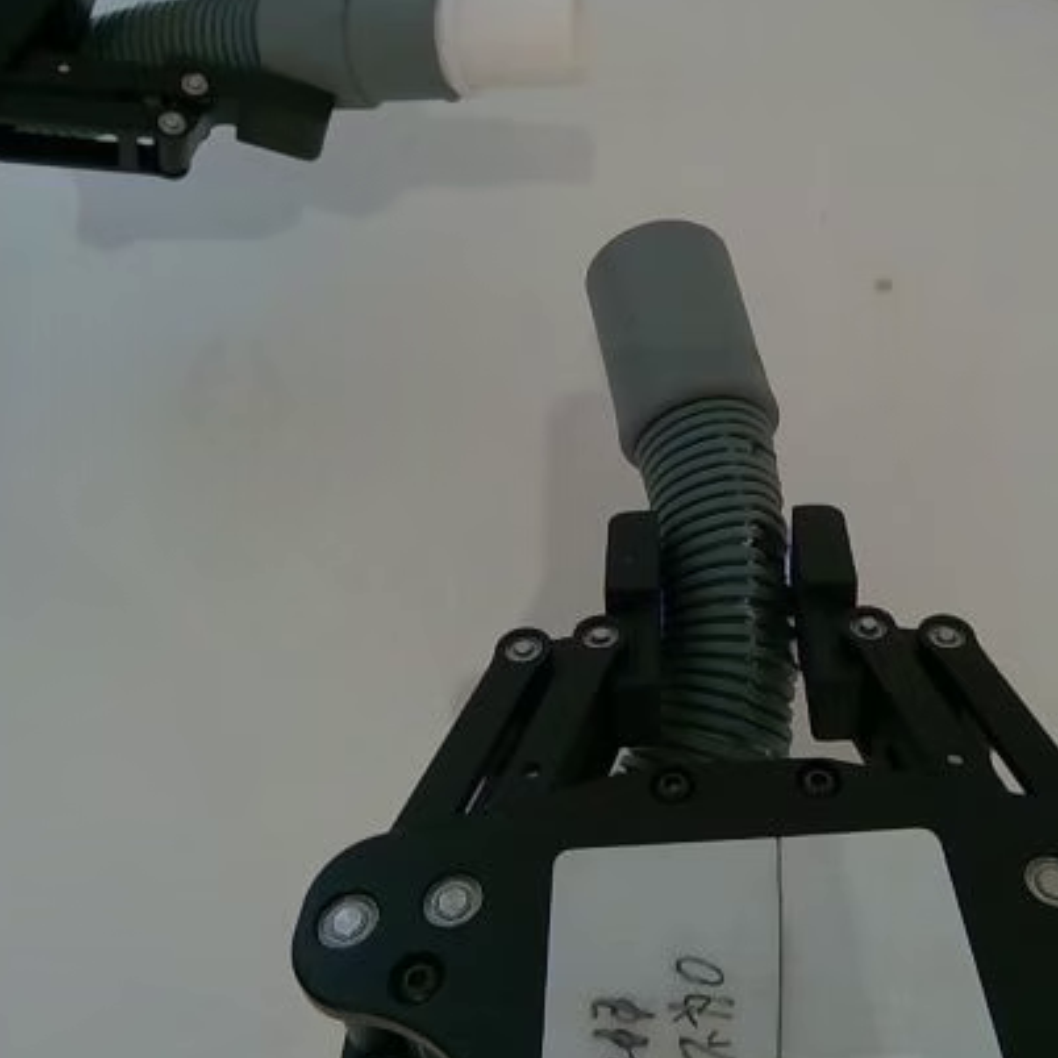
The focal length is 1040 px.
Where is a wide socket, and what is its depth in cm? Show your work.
Pixel: (675, 332)
Opposite edges: (601, 352), (745, 311)
Apparent size = √((745 − 601)² + (352 − 311)²) = 150 px
True size ≈ 2.8 cm
Depth = focal length × true size / apparent size = 1040 × 2.8 / 150 = 19.4 cm
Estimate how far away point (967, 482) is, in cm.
25.4
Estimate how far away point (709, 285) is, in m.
0.192
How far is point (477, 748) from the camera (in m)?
0.139
